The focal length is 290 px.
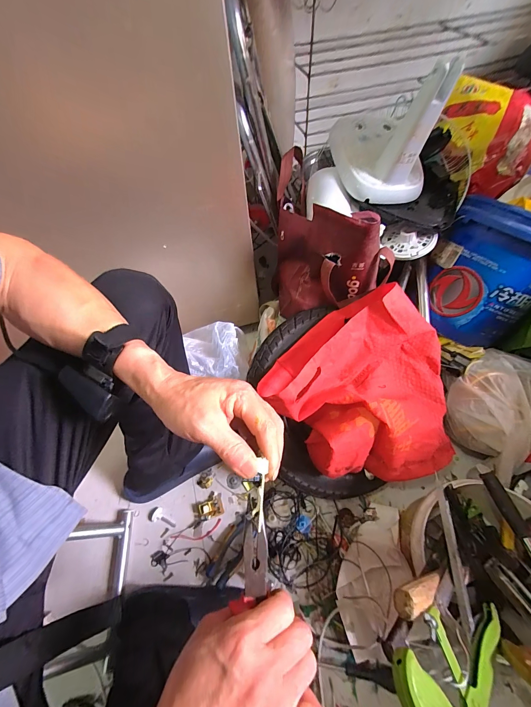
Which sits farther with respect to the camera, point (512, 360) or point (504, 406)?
point (512, 360)

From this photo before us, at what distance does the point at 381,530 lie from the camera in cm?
58.1

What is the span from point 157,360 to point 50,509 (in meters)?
0.22

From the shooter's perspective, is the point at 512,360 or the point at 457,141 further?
the point at 457,141

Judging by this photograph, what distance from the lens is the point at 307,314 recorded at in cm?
59.3

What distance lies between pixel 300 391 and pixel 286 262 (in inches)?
12.80

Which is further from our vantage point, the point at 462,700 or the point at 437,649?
the point at 437,649

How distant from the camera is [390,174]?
555mm

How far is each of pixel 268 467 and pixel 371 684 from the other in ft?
1.81

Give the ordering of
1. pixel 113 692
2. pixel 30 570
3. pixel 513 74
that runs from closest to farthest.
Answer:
pixel 30 570 → pixel 113 692 → pixel 513 74

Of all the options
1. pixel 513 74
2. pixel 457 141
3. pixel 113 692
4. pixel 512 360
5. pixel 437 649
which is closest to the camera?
pixel 113 692

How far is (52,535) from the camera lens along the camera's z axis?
324 mm

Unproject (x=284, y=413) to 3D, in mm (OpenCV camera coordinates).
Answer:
(32, 104, 501)

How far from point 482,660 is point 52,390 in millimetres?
618

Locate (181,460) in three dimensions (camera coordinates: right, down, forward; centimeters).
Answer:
(-17.2, 22.1, 59.4)

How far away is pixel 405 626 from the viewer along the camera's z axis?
13.94 inches

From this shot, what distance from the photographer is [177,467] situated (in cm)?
59.9

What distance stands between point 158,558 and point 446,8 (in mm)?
1832

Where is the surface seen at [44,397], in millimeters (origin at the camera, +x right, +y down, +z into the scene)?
(-266, 53, 348)

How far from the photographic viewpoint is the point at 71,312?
0.30 m

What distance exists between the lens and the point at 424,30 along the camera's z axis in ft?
3.03

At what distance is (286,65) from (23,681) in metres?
1.28

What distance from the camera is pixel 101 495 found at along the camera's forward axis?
65.9 cm
